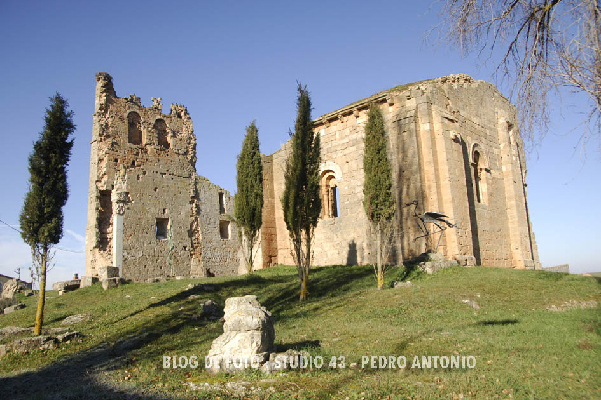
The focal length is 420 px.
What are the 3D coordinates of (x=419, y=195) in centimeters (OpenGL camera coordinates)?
(406, 14, -1445)

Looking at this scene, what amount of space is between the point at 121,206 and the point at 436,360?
1691 cm

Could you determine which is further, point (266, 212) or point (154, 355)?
point (266, 212)

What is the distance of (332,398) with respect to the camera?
4453 mm

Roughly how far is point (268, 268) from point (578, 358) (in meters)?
13.5

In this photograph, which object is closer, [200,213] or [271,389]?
[271,389]

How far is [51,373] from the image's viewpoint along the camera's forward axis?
20.4ft

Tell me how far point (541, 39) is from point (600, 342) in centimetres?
438

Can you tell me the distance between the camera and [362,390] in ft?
15.1

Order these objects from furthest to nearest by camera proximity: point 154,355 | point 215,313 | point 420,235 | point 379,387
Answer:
point 420,235 > point 215,313 > point 154,355 > point 379,387

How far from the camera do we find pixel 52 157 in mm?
10422

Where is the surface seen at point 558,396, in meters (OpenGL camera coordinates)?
(2.57, -1.97, -4.23)

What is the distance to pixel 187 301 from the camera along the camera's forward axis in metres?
11.4

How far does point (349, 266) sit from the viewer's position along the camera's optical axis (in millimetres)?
15695

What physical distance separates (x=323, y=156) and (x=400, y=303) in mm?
9423

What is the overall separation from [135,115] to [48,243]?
12.6 metres

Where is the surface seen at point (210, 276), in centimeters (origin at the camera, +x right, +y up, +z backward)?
(-473, -405, -2236)

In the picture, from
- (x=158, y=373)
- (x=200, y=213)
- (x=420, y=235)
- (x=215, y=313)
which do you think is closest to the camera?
(x=158, y=373)

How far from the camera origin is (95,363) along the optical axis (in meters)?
6.66

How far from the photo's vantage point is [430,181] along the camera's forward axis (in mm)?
14625

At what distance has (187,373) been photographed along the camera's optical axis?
555 cm

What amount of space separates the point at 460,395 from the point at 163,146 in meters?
20.5

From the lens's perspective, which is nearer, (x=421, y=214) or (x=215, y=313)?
(x=215, y=313)
